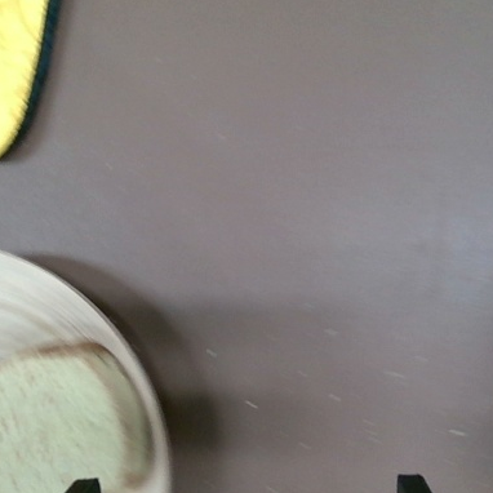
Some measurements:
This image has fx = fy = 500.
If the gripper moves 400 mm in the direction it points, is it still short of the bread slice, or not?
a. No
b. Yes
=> a. No
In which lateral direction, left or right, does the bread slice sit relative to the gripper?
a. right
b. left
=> b. left
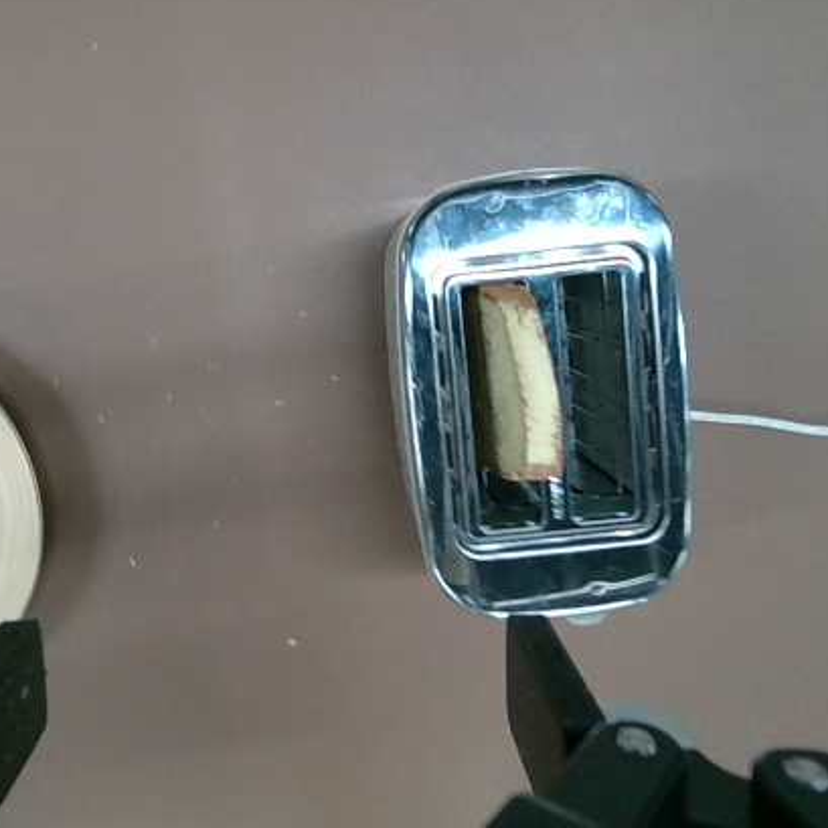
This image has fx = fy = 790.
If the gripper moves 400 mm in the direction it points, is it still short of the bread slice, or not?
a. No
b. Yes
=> a. No
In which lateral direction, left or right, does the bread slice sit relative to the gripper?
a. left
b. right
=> b. right
